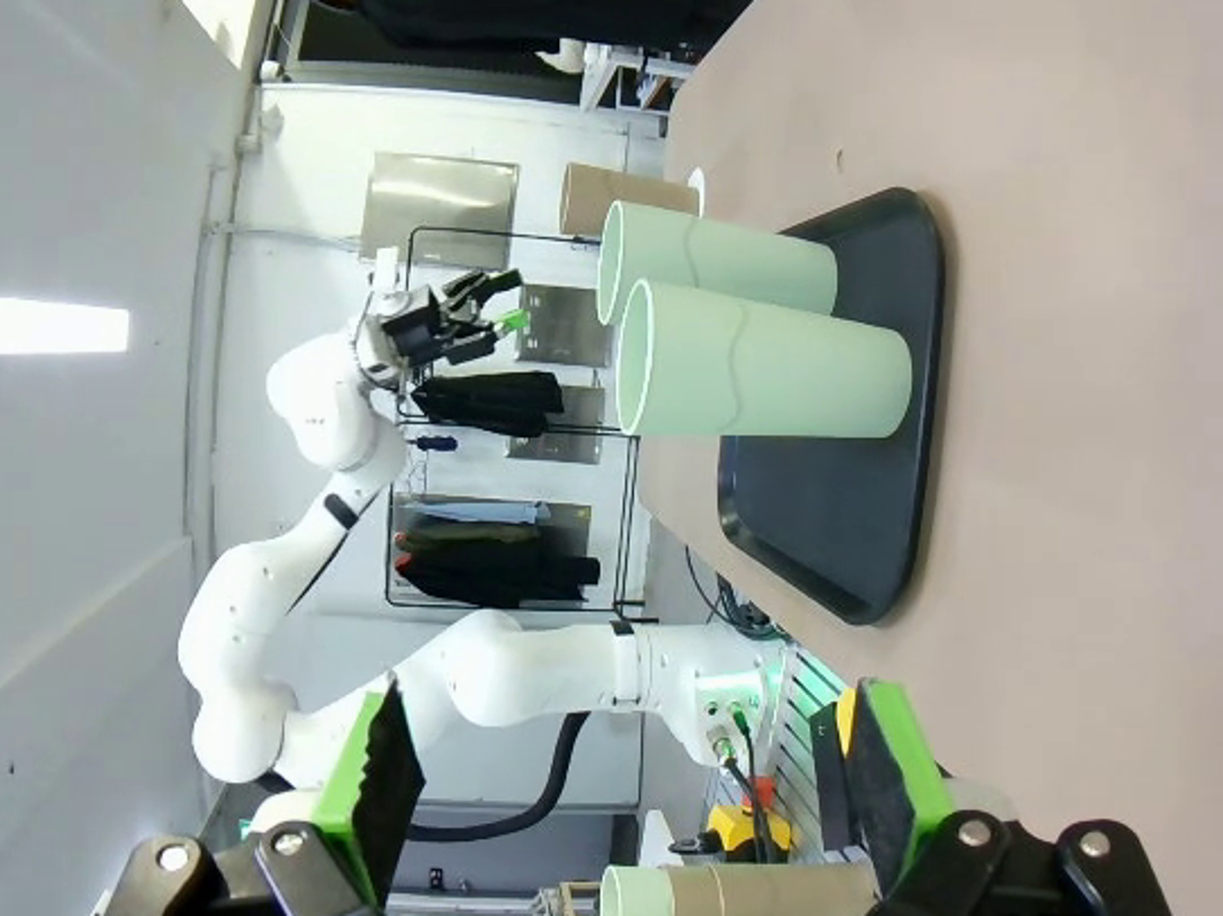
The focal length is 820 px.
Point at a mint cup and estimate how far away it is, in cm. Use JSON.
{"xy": [707, 362], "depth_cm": 41.5}
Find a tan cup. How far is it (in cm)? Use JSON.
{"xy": [587, 192], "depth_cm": 89.1}
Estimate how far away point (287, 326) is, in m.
4.10
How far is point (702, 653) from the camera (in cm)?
97.6
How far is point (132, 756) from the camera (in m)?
3.06
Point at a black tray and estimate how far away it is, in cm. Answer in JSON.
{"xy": [822, 511], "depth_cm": 55.9}
